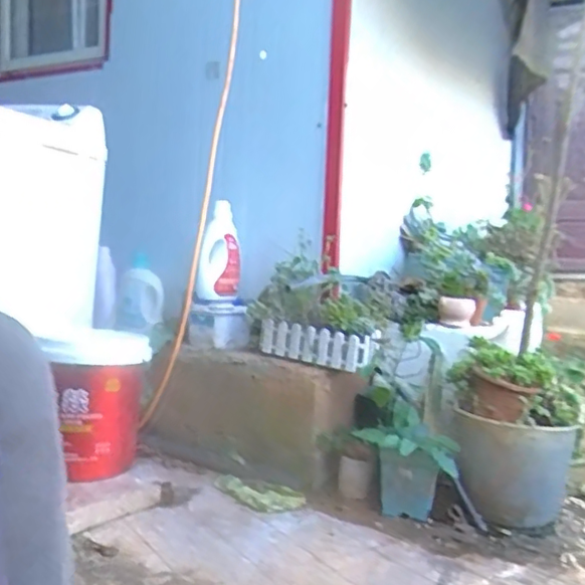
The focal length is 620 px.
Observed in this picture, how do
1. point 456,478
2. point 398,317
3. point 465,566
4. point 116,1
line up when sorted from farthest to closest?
point 116,1 → point 398,317 → point 456,478 → point 465,566

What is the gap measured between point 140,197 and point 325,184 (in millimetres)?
687

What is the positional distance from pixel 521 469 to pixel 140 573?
86.4 centimetres

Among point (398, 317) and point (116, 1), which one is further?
point (116, 1)

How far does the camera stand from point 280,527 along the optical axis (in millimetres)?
1337

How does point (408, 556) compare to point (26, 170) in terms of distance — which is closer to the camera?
point (408, 556)

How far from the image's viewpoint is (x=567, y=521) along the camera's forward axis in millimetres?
1470

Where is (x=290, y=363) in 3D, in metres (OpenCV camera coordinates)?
(-0.004, 0.178, 1.552)

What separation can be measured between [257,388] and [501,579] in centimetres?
69.8

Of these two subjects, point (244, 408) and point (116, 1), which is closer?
point (244, 408)

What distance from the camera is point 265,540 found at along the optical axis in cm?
128.7

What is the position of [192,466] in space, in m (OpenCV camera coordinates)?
(-0.263, 0.458, 1.618)

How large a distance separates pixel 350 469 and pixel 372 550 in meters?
0.262

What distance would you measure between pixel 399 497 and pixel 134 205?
48.45 inches

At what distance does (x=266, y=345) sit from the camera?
160.5 cm

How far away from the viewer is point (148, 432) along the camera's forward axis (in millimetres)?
1676

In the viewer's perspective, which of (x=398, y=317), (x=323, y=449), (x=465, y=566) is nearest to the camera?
(x=465, y=566)

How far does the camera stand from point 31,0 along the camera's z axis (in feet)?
7.149

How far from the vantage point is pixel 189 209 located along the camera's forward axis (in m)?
1.852

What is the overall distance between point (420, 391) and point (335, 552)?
43.7 cm

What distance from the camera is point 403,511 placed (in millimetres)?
1425

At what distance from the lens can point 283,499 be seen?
4.733 ft

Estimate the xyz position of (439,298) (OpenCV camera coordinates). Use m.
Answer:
(0.404, 0.015, 1.692)
